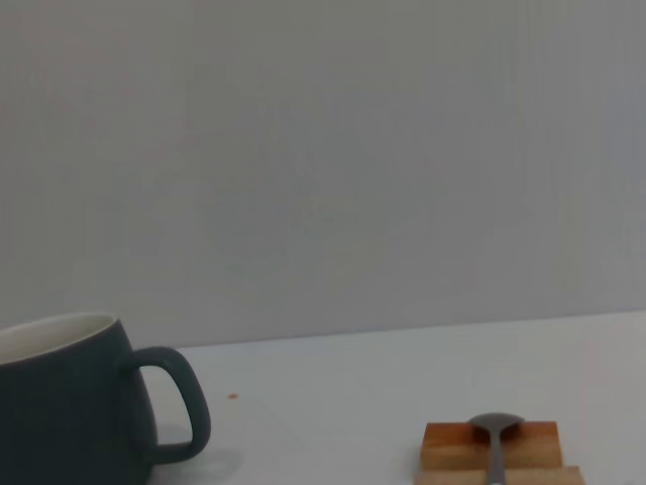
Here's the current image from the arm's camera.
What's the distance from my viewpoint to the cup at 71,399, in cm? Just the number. 28.8
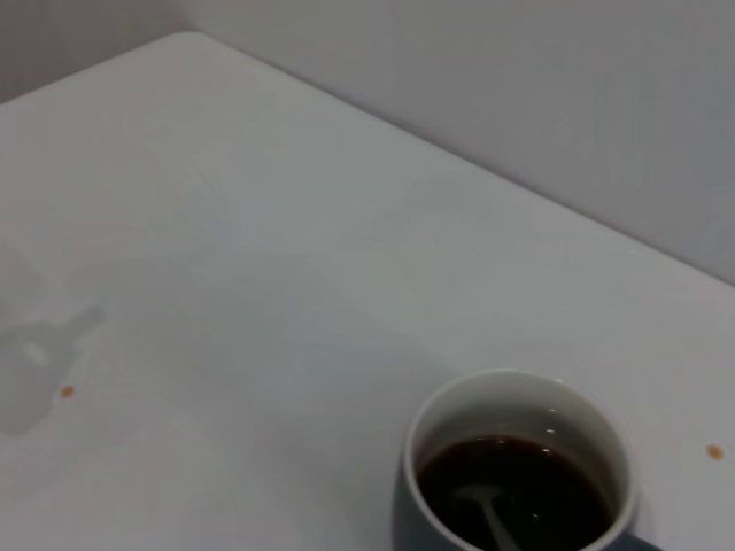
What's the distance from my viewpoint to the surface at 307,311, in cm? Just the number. 41.2
